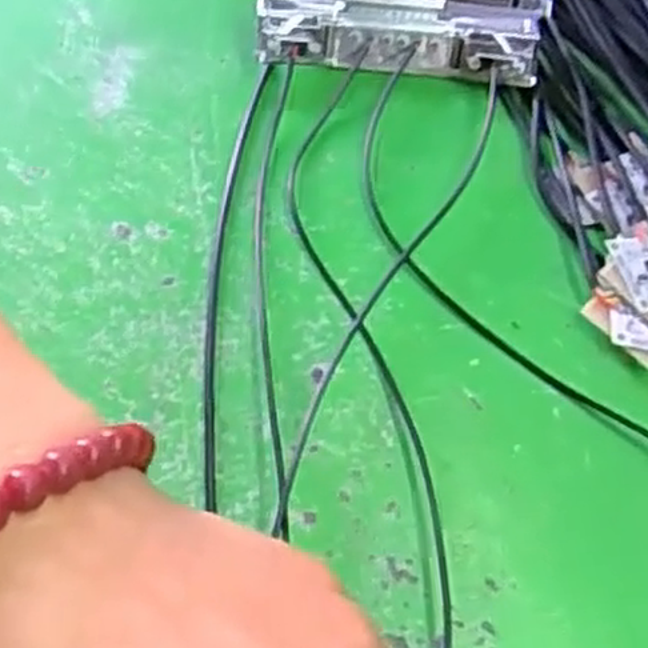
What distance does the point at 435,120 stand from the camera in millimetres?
331

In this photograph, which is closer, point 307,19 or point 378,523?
point 378,523

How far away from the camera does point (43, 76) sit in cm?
32.8

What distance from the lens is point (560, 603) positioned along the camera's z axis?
263 mm

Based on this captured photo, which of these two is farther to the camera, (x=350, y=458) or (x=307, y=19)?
(x=307, y=19)

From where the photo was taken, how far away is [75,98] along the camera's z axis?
0.326m

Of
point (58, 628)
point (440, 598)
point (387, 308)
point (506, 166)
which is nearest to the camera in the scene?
point (58, 628)

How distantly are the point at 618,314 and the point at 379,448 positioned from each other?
0.082 meters

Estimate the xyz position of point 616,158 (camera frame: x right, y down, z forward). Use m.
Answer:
(0.095, -0.055, 0.322)

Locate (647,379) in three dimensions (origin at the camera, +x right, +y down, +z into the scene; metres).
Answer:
(0.093, 0.015, 0.293)

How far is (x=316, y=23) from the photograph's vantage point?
13.02 inches

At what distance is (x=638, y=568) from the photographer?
0.269 metres

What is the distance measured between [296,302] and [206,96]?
0.084 metres

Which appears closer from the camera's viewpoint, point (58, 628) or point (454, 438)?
point (58, 628)

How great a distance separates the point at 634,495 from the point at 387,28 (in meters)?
0.172

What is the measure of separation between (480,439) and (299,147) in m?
0.112

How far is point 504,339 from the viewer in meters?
0.295

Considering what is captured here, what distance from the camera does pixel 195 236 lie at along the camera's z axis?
0.301 metres

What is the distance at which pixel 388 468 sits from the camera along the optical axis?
27.4cm

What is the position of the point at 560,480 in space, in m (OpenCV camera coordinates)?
(0.064, 0.042, 0.277)

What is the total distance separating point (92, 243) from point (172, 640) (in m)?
0.158

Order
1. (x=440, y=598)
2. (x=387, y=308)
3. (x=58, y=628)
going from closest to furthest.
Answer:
(x=58, y=628), (x=440, y=598), (x=387, y=308)

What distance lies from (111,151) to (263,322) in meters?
0.082
